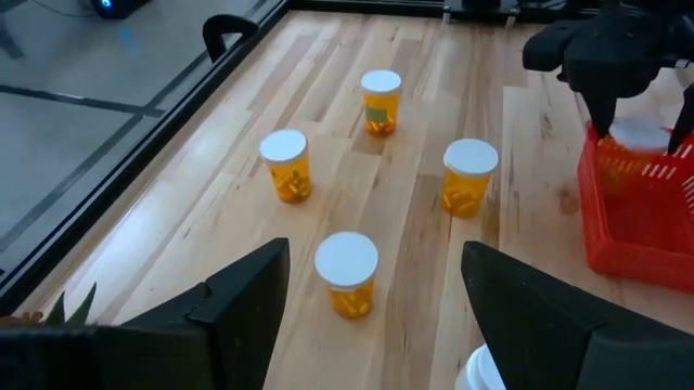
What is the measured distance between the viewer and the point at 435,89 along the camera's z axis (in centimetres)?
48.7

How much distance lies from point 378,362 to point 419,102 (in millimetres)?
333

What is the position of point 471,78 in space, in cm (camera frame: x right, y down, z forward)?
(17.4, -17.1, 50.0)

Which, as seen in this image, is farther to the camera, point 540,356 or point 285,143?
point 285,143

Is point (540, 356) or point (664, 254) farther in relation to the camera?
point (664, 254)

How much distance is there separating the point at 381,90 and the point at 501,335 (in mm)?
331

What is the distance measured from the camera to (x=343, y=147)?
0.421 m

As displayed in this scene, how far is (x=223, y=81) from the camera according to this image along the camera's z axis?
0.536 m

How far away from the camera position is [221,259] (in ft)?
1.083

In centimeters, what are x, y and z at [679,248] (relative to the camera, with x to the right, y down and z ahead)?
(28.8, 4.4, 30.4)

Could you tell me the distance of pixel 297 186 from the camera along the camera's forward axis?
0.356m

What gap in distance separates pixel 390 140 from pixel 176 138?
276 millimetres

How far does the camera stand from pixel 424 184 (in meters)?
0.375

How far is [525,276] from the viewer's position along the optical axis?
0.262ft

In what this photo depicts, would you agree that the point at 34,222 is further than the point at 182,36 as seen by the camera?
No

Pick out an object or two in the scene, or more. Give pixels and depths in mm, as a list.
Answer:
- basket [640, 206]: 336 mm

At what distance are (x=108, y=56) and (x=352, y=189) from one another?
284.2 centimetres

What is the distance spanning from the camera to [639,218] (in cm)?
32.7
